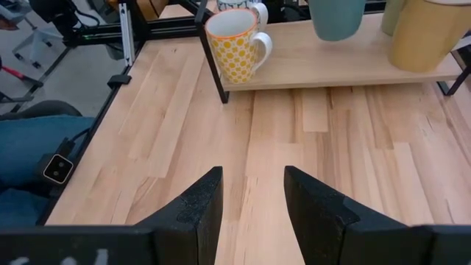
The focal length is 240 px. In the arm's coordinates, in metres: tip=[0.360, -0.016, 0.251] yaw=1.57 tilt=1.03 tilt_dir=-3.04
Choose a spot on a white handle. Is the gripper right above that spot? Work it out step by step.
White handle: pixel (260, 37)
Where the gripper would land: below the image
Gap right in the image ≈ 0.014 m
Gap up in the image ≈ 0.291 m
Image right, in the arm's axes = (cos(yaw), sin(yaw)) = (cos(1.57), sin(1.57)) = (0.001, 1.000)
Image up, in the arm's axes = (-sin(yaw), cos(yaw)) = (-1.000, 0.001)
Move = gap right × image right + gap up × image up = 0.014 × (0.001, 1.000) + 0.291 × (-1.000, 0.001) = (-0.291, 0.014) m
New position = tip + move = (0.360, -0.016) + (-0.291, 0.014) = (0.069, -0.002) m
Distance to move = √((-0.291)² + 0.014²) = 0.291 m
Lined up (within 0.02 m)? 0.291 ≥ 0.02, so no
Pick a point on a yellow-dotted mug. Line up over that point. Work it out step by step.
Yellow-dotted mug: pixel (231, 26)
Where the gripper would land: below the image
Gap right in the image ≈ -0.032 m
Gap up in the image ≈ 0.333 m
Image right, in the arm's axes = (cos(yaw), sin(yaw)) = (cos(1.57), sin(1.57)) = (0.001, 1.000)
Image up, in the arm's axes = (-sin(yaw), cos(yaw)) = (-1.000, 0.001)
Move = gap right × image right + gap up × image up = -0.032 × (0.001, 1.000) + 0.333 × (-1.000, 0.001) = (-0.333, -0.032) m
New position = tip + move = (0.360, -0.016) + (-0.333, -0.032) = (0.027, -0.048) m
Distance to move = √((-0.333)² + (-0.032)²) = 0.335 m
Lined up already (within 0.02 m)? 0.335 ≥ 0.02, so no
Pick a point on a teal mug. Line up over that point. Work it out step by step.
Teal mug: pixel (335, 14)
Where the gripper would land: below the image
Gap right in the image ≈ 0.133 m
Gap up in the image ≈ 0.323 m
Image right, in the arm's axes = (cos(yaw), sin(yaw)) = (cos(1.57), sin(1.57)) = (0.001, 1.000)
Image up, in the arm's axes = (-sin(yaw), cos(yaw)) = (-1.000, 0.001)
Move = gap right × image right + gap up × image up = 0.133 × (0.001, 1.000) + 0.323 × (-1.000, 0.001) = (-0.323, 0.133) m
New position = tip + move = (0.360, -0.016) + (-0.323, 0.133) = (0.037, 0.117) m
Distance to move = √((-0.323)² + 0.133²) = 0.349 m
Lined up already (within 0.02 m)? 0.349 ≥ 0.02, so no
